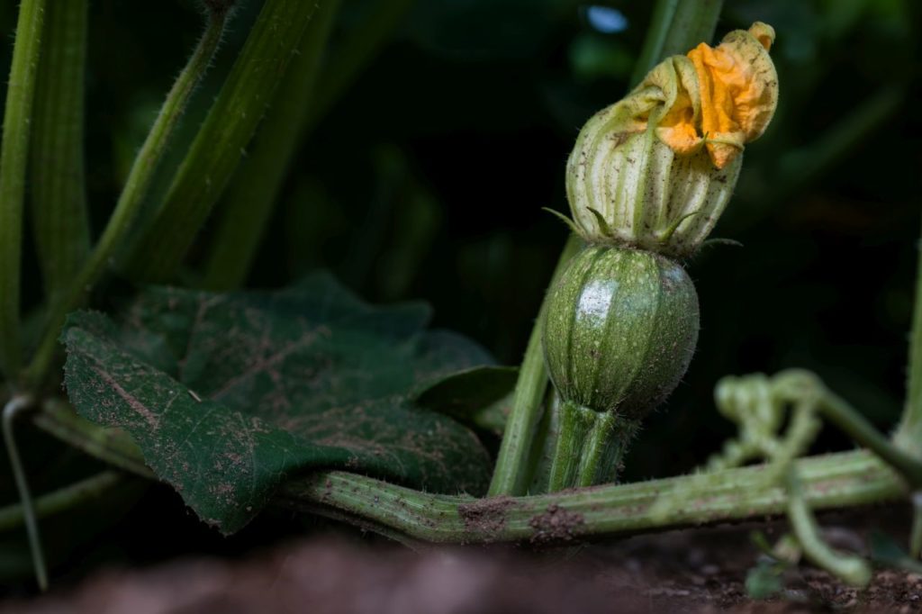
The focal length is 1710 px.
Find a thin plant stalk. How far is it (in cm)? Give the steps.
Location: (543, 510)
Edges: (40, 427), (898, 498)
Size in the image = sqrt((898 - 40)^2 + (498 - 427)^2) = 861 px
Physical size ≈ 20.6 cm
Depth = focal length * physical size / size in the image = 1710 * 20.6 / 861 = 40.9 cm
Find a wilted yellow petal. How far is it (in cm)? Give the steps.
Location: (736, 90)
Edges: (721, 167), (754, 24)
Size in the image = sqrt((754 - 721)^2 + (167 - 24)^2) = 147 px
Physical size ≈ 3.9 cm
Depth = focal length * physical size / size in the image = 1710 * 3.9 / 147 = 45.4 cm
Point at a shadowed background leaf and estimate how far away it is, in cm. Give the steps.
Location: (274, 392)
Edges: (67, 370), (476, 439)
Size in the image = sqrt((476 - 67)^2 + (439 - 370)^2) = 415 px
Physical size ≈ 12.7 cm
Depth = focal length * physical size / size in the image = 1710 * 12.7 / 415 = 52.3 cm
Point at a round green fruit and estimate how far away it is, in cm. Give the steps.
Location: (619, 330)
Edges: (601, 411), (638, 251)
Size in the image = sqrt((638 - 601)^2 + (411 - 251)^2) = 164 px
Physical size ≈ 4.3 cm
Depth = focal length * physical size / size in the image = 1710 * 4.3 / 164 = 44.8 cm
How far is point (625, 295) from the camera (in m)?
0.445
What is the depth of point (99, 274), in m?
0.533
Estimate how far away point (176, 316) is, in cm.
54.7
